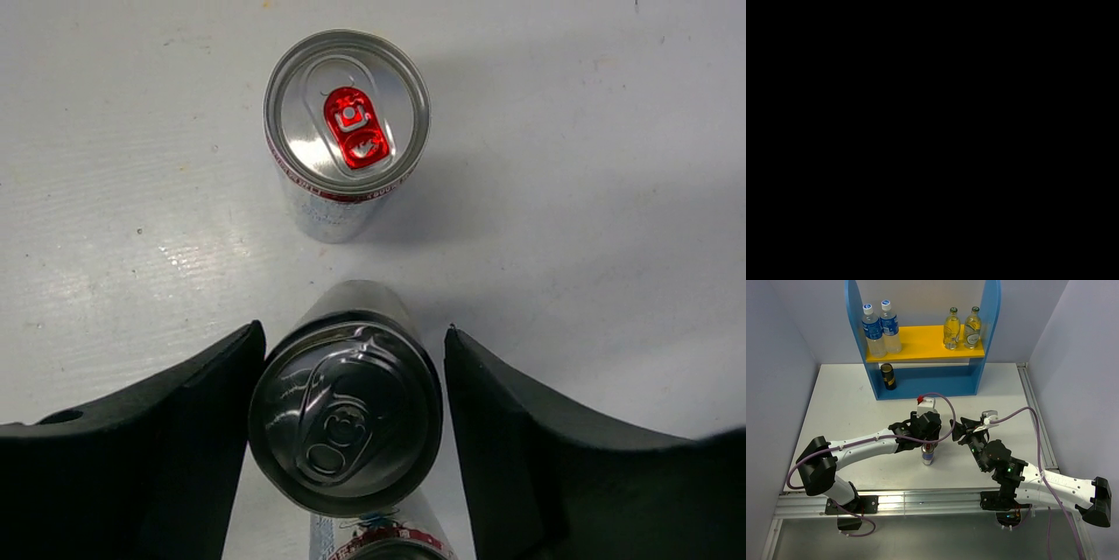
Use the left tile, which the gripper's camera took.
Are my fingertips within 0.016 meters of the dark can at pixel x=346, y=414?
No

